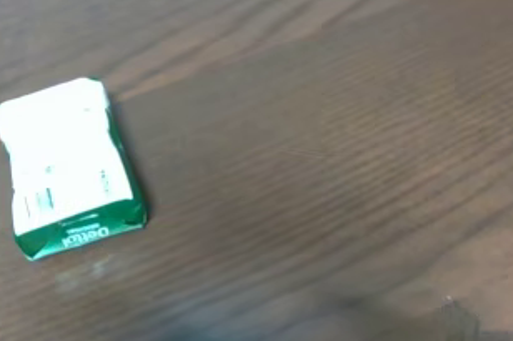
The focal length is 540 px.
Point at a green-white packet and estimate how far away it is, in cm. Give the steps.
Location: (75, 202)
Edges: (12, 182), (122, 149)
Apparent size = √((122 − 12)² + (182 − 149)²) = 115 px
Physical size ≈ 5.2 cm
Depth = focal length × physical size / apparent size = 540 × 5.2 / 115 = 24.4 cm
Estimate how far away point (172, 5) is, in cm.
35.4
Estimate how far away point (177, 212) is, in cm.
25.7
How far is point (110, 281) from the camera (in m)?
0.239
